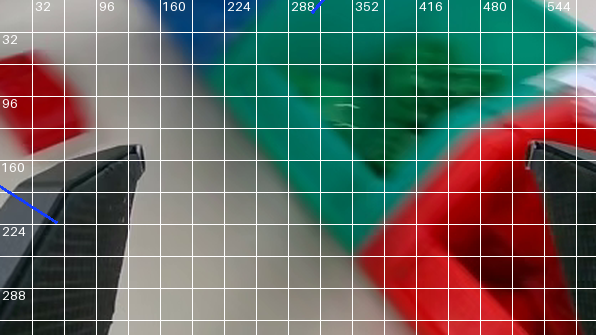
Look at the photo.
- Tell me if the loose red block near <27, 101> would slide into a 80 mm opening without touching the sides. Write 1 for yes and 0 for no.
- 1
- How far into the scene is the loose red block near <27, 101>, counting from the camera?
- 257 mm
